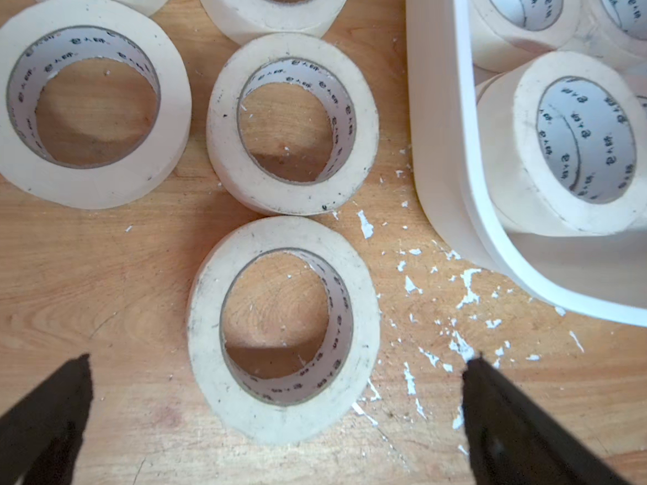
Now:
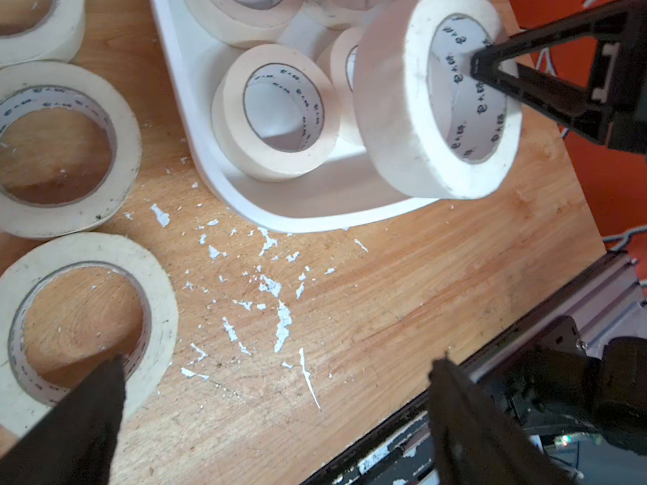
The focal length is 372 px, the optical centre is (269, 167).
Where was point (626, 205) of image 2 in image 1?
hidden
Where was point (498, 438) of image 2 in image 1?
on the gripper
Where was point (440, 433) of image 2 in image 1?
on the gripper
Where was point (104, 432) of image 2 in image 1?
on the gripper
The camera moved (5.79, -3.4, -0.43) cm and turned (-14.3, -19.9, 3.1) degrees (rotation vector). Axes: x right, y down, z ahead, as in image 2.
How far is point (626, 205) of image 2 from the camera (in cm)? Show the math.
Match in image 1: hidden, so can't triangulate
Estimated depth ≈ 54.4 cm
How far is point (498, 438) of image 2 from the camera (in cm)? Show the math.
Match in image 1: it moves with the camera, so can't triangulate
Estimated depth ≈ 6.3 cm
